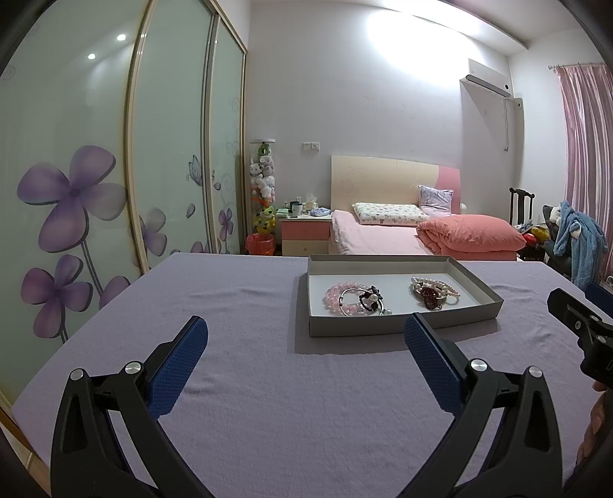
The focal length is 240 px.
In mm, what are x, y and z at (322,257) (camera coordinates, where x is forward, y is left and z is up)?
(471, -32, -16)

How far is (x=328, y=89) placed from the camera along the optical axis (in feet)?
6.452

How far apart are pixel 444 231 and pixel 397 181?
1.093 meters

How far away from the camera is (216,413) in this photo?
0.175 meters

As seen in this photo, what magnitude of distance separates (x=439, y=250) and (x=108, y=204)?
1.688m

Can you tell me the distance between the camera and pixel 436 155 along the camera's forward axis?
6.989ft

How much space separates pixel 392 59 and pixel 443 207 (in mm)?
1709

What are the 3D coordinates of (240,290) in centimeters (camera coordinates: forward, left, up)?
(40.1, 11.6, -7.3)

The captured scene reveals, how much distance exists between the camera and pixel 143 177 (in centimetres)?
81.0

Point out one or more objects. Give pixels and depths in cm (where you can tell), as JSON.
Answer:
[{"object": "shallow grey box", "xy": [398, 326], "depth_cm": 28.4}, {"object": "dark charm bangle", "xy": [354, 299]}, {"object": "purple cloth", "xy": [238, 306], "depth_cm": 35.3}, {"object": "dark red bracelet", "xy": [433, 293]}, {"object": "bed", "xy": [421, 233], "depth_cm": 158.9}]

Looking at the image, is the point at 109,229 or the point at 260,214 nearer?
the point at 109,229

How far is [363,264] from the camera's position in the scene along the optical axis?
469 mm

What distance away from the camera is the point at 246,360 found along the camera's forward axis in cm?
25.0

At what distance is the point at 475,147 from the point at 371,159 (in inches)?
54.53

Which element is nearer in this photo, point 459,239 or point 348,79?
point 459,239

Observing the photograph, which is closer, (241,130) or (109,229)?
(109,229)

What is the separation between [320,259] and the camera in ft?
1.545

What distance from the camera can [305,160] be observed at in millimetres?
2217
